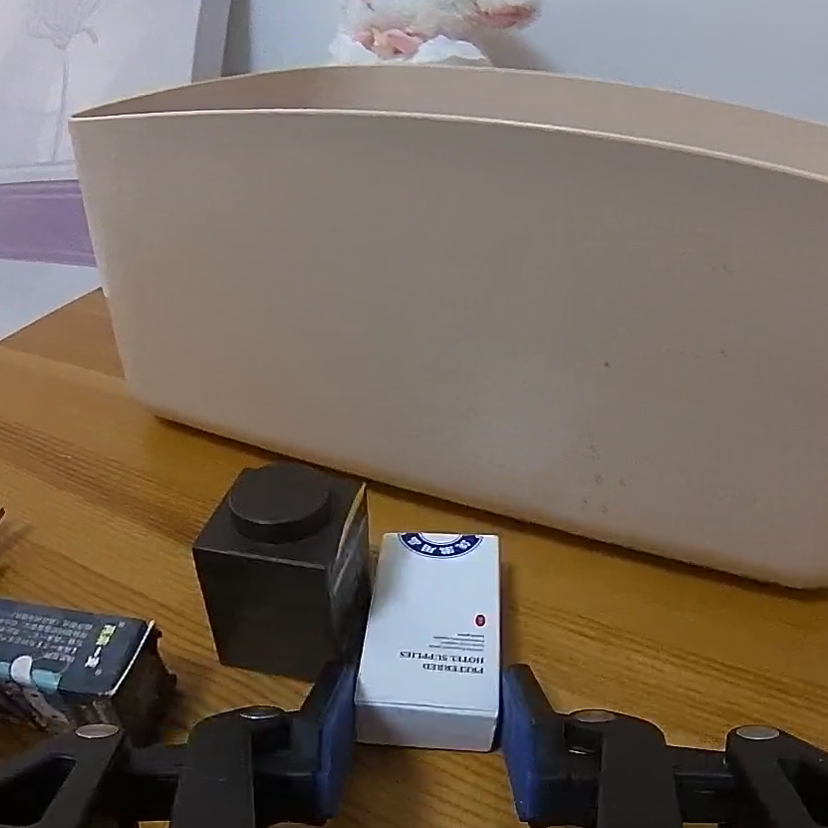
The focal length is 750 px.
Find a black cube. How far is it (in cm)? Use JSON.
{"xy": [286, 578], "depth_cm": 15.7}
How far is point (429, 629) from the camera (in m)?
0.155
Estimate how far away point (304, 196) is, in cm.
17.4
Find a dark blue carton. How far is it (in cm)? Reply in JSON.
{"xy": [52, 648], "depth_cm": 15.2}
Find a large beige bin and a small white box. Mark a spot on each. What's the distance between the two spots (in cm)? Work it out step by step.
Large beige bin: pixel (515, 314), depth ≈ 17.3 cm
Small white box: pixel (435, 638), depth ≈ 15.3 cm
Difference in the image plane ≈ 7.6 cm
Depth difference = 17.3 − 15.3 = 2.0 cm
Straight-line distance = √(difference in the image plane² + depth difference²) = √(7.6² + 2.0²) = 7.9 cm
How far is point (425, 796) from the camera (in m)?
0.150
